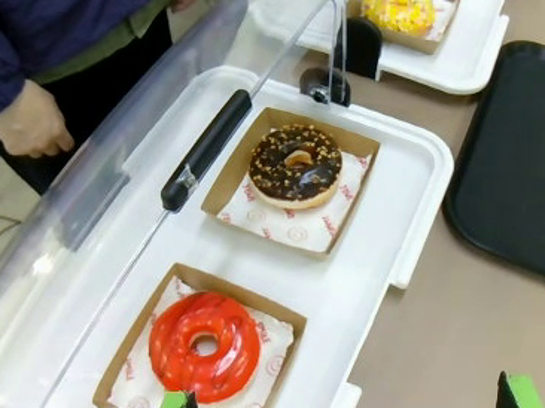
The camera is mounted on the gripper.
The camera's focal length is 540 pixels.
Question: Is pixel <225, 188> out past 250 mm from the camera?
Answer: Yep.

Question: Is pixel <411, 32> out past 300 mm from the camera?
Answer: Yep.

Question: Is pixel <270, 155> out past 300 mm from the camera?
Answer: Yep.

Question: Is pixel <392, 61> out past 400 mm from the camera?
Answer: Yep.

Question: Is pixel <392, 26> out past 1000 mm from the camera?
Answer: Nope.

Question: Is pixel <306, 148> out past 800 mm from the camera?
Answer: Nope.

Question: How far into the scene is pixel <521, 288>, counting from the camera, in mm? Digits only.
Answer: 470

